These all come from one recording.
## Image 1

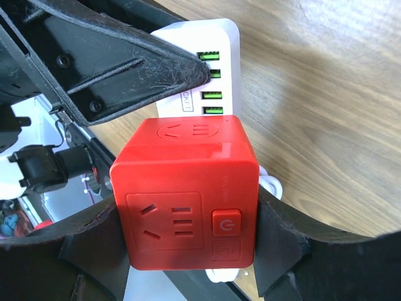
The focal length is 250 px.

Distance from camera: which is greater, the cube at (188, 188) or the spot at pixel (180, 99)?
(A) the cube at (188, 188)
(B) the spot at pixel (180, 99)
B
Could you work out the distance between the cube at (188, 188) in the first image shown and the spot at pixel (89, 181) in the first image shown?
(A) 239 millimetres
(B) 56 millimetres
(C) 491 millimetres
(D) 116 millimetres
C
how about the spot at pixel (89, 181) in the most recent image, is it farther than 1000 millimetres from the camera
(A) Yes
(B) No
B
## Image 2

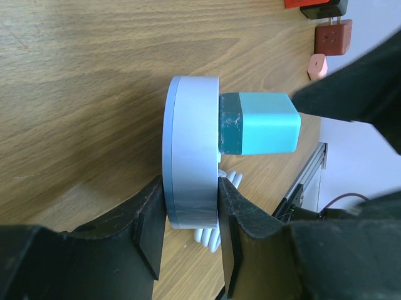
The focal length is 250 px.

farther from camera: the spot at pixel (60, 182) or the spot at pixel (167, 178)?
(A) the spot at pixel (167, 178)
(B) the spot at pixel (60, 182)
B
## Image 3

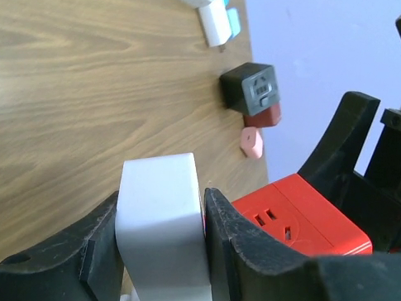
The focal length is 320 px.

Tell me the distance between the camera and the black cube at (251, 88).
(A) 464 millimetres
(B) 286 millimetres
A
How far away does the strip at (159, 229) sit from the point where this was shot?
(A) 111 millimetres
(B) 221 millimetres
A
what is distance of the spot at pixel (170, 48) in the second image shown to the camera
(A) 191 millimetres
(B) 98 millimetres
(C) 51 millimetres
A
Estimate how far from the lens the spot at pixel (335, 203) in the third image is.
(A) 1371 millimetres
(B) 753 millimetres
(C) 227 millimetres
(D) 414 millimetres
C
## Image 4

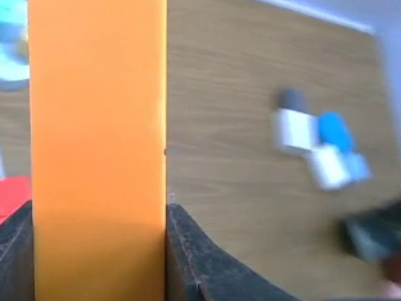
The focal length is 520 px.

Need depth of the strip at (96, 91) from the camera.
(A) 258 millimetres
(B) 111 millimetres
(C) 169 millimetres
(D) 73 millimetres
B
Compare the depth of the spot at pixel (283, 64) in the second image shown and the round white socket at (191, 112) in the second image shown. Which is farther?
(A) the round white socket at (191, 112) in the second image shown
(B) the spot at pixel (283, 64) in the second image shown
B
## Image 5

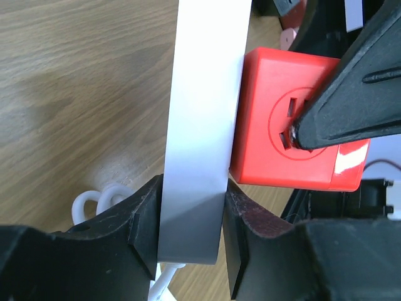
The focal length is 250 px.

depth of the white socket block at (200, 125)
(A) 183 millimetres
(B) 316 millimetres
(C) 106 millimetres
C
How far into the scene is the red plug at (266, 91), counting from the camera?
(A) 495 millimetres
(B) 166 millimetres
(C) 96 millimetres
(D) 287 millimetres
C
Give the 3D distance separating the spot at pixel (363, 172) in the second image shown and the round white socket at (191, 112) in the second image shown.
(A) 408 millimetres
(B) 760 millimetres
B
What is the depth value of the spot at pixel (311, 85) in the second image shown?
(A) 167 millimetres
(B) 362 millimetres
A
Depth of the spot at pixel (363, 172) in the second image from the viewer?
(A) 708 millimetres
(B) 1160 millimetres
A
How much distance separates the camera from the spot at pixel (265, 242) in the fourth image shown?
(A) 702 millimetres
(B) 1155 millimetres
A
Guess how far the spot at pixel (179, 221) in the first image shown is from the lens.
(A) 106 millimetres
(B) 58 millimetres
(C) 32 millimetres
A
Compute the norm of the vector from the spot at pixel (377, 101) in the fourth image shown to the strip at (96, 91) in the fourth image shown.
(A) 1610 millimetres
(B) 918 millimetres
B
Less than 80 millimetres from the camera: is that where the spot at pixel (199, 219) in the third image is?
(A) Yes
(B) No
B
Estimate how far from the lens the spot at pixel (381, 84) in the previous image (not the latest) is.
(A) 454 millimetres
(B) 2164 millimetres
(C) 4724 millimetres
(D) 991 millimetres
D
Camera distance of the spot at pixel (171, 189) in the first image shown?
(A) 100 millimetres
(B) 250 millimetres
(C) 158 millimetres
A
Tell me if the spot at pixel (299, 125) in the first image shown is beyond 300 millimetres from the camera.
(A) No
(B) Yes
A
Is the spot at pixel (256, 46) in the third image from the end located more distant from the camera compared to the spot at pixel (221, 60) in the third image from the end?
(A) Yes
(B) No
A
